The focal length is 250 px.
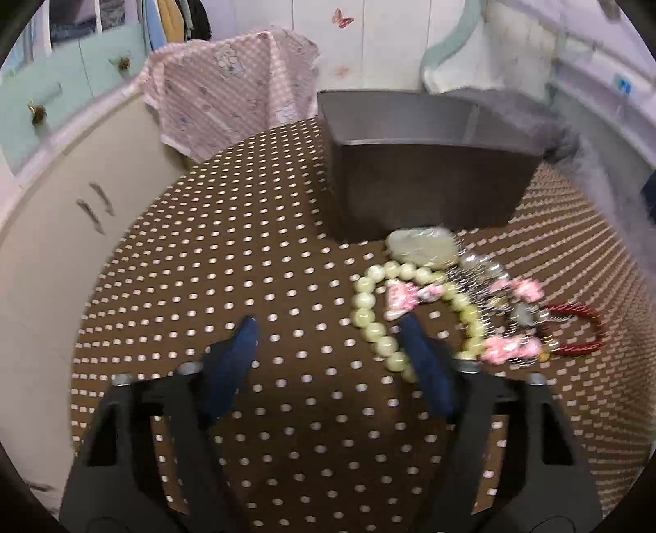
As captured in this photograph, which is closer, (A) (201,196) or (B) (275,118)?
(A) (201,196)

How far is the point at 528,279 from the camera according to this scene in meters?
0.132

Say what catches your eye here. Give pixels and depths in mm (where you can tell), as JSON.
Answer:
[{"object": "red bead bracelet", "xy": [578, 328]}, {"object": "jade stone", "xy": [422, 246], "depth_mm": 139}, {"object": "dark box", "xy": [427, 164], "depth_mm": 114}, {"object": "pale green bead bracelet", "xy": [369, 312]}]

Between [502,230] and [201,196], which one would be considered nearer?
[502,230]

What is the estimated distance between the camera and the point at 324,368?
108 mm

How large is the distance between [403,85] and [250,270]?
1.635 meters

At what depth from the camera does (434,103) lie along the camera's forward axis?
0.147 metres

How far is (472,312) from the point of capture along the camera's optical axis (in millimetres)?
114

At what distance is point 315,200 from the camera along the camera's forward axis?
0.180 m

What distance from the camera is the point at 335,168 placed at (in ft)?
0.379

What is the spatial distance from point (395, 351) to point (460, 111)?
16.2 cm

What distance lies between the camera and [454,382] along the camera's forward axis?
0.218ft

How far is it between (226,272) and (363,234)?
0.280ft

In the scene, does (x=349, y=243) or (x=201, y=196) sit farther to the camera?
(x=201, y=196)

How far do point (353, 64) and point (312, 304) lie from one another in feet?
5.100

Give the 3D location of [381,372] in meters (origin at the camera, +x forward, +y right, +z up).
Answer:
(0.105, 0.024, -0.055)

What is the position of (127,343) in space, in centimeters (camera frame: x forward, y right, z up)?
(10.9, -12.2, -5.5)

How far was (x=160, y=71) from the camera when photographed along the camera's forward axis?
541 millimetres
